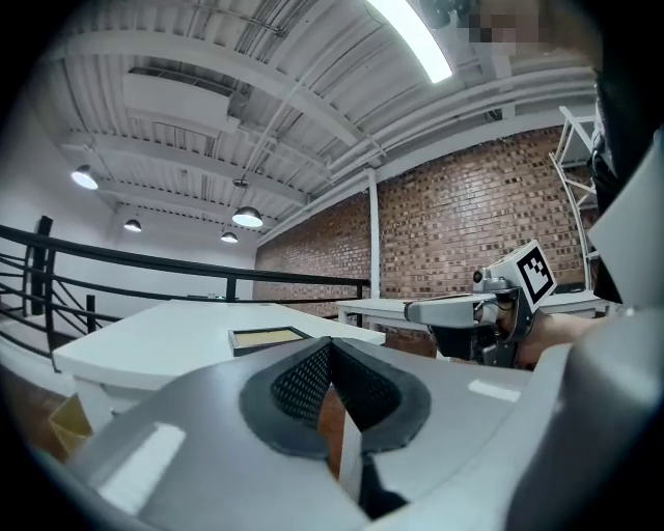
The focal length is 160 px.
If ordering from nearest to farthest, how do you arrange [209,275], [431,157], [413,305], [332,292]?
[413,305]
[209,275]
[431,157]
[332,292]

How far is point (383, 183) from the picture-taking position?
7.001ft

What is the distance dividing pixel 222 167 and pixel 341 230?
2533mm

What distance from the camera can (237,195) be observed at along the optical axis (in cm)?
342.5

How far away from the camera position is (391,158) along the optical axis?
6.707 ft

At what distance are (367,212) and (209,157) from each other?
302.0 centimetres

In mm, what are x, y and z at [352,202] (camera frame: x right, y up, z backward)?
(348, 1028, -2601)

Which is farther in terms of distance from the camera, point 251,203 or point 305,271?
point 251,203

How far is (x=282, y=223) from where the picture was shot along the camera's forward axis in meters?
4.191

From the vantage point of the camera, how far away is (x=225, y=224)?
483.3cm

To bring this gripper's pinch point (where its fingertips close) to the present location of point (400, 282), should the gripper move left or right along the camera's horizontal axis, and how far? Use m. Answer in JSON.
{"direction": "right", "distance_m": 0.814}

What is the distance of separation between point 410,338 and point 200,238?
255.92 inches

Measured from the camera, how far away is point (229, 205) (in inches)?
158.23

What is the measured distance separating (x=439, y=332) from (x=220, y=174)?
11.312ft

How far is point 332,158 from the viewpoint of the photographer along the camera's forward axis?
241.4 cm

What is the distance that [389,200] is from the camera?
2.031m

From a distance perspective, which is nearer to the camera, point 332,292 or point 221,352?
point 221,352

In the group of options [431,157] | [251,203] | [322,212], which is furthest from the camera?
[251,203]

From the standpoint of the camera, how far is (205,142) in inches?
70.03

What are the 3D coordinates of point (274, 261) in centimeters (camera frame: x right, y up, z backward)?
(-176.4, 0.4, -462.8)

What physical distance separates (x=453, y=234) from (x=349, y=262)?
59.10 inches

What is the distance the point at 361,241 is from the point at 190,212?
18.127 ft

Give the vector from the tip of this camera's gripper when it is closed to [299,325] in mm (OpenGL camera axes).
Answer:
(-111, -146, -359)

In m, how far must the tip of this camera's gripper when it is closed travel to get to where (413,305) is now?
0.097

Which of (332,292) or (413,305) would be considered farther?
(332,292)

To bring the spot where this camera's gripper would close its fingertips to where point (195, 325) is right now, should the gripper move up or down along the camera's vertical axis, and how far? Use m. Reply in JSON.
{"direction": "down", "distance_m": 0.116}

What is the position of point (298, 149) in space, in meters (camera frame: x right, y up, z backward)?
(-0.511, 1.702, -2.050)
